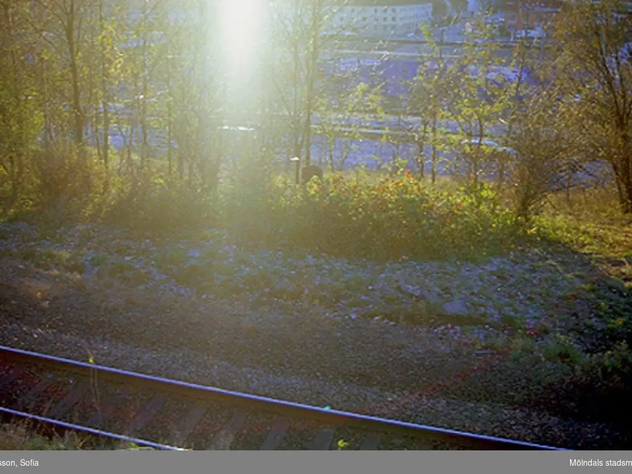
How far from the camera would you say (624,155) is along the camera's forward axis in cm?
1647

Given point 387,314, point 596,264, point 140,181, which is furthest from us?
point 140,181

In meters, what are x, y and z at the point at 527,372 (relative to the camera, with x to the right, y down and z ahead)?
(2.25, 1.44, 6.97)

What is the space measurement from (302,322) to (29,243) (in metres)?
5.45

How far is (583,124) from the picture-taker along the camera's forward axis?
16067 mm

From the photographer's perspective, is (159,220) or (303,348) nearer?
(303,348)

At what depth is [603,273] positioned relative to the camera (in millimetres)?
10113

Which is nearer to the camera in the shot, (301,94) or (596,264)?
(596,264)

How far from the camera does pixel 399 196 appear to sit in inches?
446

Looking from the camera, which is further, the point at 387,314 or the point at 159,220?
the point at 159,220

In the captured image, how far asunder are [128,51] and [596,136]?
38.0 feet

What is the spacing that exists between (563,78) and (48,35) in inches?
508

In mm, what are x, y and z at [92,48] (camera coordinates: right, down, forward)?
(-5155, -4352, 15000)

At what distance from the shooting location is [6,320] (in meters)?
7.99

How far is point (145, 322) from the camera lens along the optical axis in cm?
801

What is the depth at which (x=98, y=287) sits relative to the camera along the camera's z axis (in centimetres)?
901

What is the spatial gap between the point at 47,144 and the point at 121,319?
284 inches

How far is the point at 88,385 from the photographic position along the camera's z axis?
6.61 metres

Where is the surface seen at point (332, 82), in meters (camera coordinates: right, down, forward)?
(0.36, -3.34, 14.09)

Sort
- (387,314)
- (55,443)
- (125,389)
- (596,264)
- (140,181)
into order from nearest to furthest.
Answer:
(55,443)
(125,389)
(387,314)
(596,264)
(140,181)

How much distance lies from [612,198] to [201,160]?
37.4ft

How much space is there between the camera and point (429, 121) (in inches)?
757

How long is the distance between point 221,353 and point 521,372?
328cm
